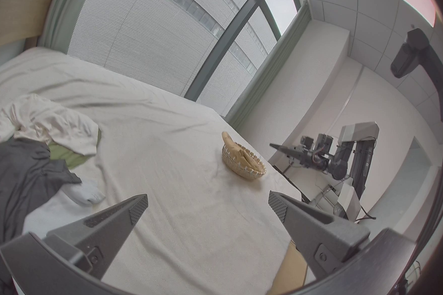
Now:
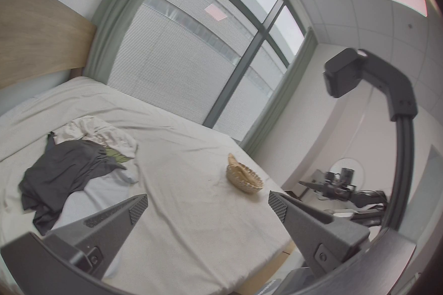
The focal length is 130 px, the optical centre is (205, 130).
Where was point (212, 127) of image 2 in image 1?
[195, 100]
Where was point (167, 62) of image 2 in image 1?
[142, 22]
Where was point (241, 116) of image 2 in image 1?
[227, 88]
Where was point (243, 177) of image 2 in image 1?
[247, 162]
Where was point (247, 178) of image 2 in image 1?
[250, 163]
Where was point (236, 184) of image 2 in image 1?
[237, 171]
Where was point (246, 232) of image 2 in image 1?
[260, 233]
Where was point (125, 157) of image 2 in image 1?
[81, 156]
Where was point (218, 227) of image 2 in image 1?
[231, 238]
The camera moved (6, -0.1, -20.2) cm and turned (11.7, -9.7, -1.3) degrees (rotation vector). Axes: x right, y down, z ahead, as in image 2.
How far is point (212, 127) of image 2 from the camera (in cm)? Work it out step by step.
Same point in image 1: (195, 100)
Lens distortion: small
Corrected for the turn = (195, 100) rotated by (-11.7, 9.7, 1.3) degrees = (217, 127)
Disparity in x = 217 - 212 = 5 px, too small to triangulate
Depth: about 180.0 cm
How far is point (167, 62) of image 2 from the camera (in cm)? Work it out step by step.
Same point in image 1: (142, 22)
Lens distortion: too large to triangulate
Depth: about 130.0 cm
